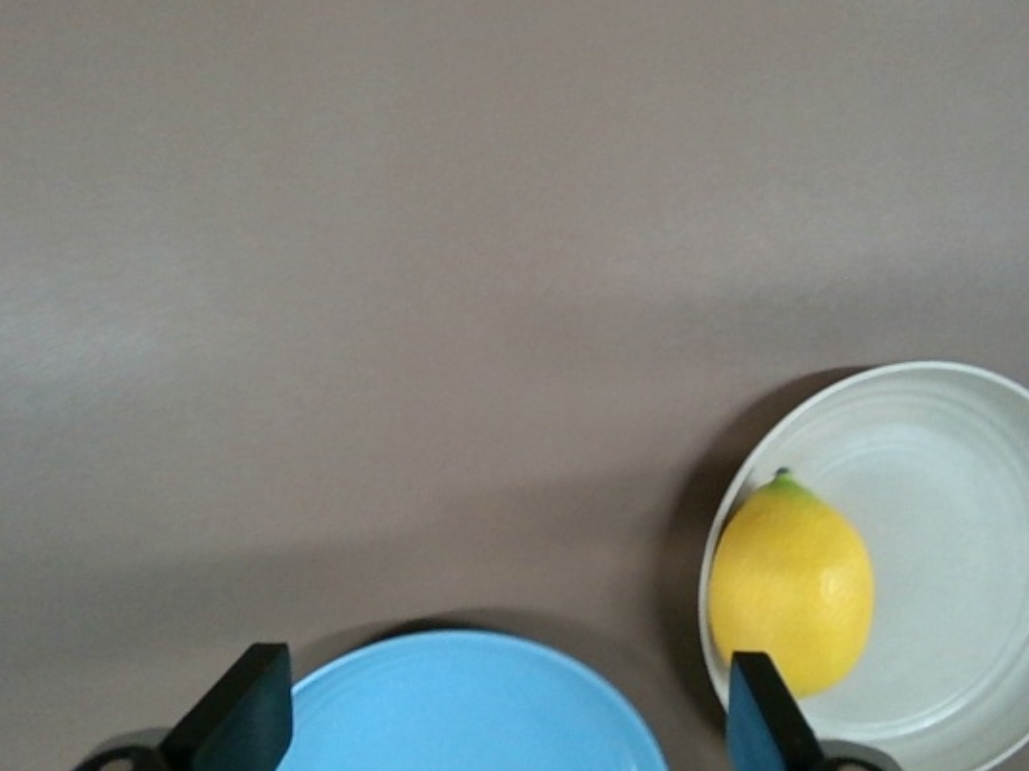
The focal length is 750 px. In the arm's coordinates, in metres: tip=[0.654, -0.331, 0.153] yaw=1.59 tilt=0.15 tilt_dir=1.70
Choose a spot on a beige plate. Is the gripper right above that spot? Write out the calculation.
Beige plate: at (1014, 510)
Spot straight below the gripper: (478, 525)
Offset right in the image ≈ 0.250 m
Offset up in the image ≈ -0.005 m (measured in the arm's xy plane; from this camera angle, the point appears above the landing spot)
Image right, in the arm's axes = (cos(yaw), sin(yaw)) = (cos(1.59), sin(1.59)) = (-0.019, 1.000)
Image up, in the arm's axes = (-sin(yaw), cos(yaw)) = (-1.000, -0.019)
Move = offset right × image right + offset up × image up = 0.250 × (-0.019, 1.000) + (-0.005) × (-1.000, -0.019) = (0.000, 0.250) m
Goal = tip + move = (0.654, -0.331) + (0.000, 0.250) = (0.654, -0.081) m
Length of the move = √(0.000² + 0.250²) = 0.250 m
Lined up (within 0.02 m)? 0.250 ≥ 0.02, so no
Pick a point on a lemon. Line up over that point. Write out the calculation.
Lemon: at (793, 583)
Spot straight below the gripper: (478, 525)
Offset right in the image ≈ 0.115 m
Offset up in the image ≈ -0.015 m
Image right, in the arm's axes = (cos(yaw), sin(yaw)) = (cos(1.59), sin(1.59)) = (-0.019, 1.000)
Image up, in the arm's axes = (-sin(yaw), cos(yaw)) = (-1.000, -0.019)
Move = offset right × image right + offset up × image up = 0.115 × (-0.019, 1.000) + (-0.015) × (-1.000, -0.019) = (0.013, 0.115) m
Goal = tip + move = (0.654, -0.331) + (0.013, 0.115) = (0.667, -0.216) m
Length of the move = √(0.013² + 0.115²) = 0.116 m
Lined up already (within 0.02 m)? 0.116 ≥ 0.02, so no
